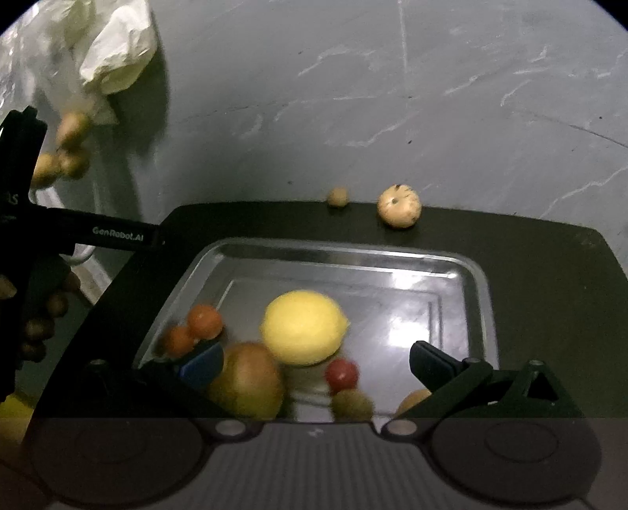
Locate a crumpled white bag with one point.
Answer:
(113, 49)

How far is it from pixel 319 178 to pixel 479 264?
0.742ft

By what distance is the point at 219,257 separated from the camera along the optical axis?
343mm

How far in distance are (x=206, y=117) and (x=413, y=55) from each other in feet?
0.829

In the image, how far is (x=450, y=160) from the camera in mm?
310

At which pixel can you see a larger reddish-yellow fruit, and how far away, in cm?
[250,379], 17.1 cm

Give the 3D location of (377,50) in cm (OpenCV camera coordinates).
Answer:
(5.9, -20.0, 23.1)

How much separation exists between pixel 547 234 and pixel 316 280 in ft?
0.964

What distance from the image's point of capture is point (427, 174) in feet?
1.097

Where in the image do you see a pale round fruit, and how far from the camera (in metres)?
(399,206), 0.308 metres

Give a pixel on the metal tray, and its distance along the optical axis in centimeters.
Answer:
(477, 274), 26.1 centimeters

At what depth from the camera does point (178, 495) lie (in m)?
0.031

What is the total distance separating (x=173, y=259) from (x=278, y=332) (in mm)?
253

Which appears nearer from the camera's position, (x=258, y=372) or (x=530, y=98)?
(x=258, y=372)

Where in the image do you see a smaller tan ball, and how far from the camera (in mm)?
[338, 197], 362 mm

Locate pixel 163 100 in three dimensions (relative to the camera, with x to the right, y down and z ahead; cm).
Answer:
(-19.5, -20.5, 31.1)

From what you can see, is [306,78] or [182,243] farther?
[182,243]

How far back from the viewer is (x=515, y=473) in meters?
0.032

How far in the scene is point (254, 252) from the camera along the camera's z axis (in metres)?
0.339

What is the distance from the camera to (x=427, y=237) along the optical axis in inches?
12.43

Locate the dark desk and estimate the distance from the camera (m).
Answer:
(550, 267), 0.256 m

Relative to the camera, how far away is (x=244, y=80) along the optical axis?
0.283 metres

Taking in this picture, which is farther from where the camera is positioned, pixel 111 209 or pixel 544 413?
pixel 111 209
